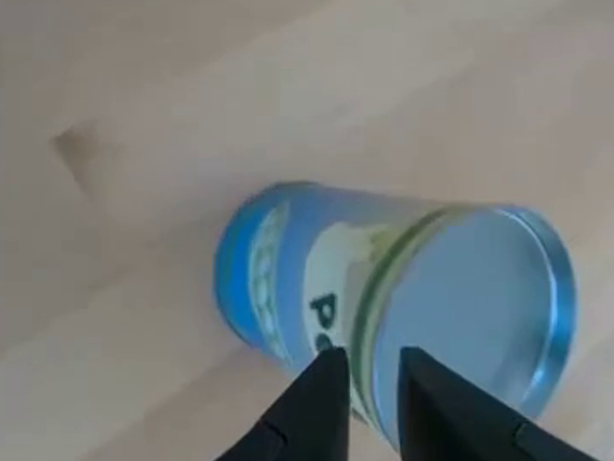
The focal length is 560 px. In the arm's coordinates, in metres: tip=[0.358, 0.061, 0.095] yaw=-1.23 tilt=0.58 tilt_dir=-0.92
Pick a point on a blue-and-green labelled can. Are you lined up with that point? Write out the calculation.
Blue-and-green labelled can: pixel (395, 297)
Spot straight below the gripper: (178, 291)
Error right in the image: about 0.019 m
Error up in the image: about 0.012 m
Image right, in the arm's axes = (cos(yaw), sin(yaw)) = (cos(-1.23), sin(-1.23)) = (0.334, -0.942)
Image up, in the arm's axes = (-sin(yaw), cos(yaw)) = (0.942, 0.334)
Move = error right * image right + error up * image up = 0.019 * (0.334, -0.942) + 0.012 * (0.942, 0.334) = (0.018, -0.014) m
Goal = tip + move = (0.358, 0.061) + (0.018, -0.014) = (0.376, 0.047) m
Length of the move = sqrt(0.018^2 + (-0.014)^2) = 0.023 m
Lined up (within 0.02 m)? 0.023 >= 0.02, so no
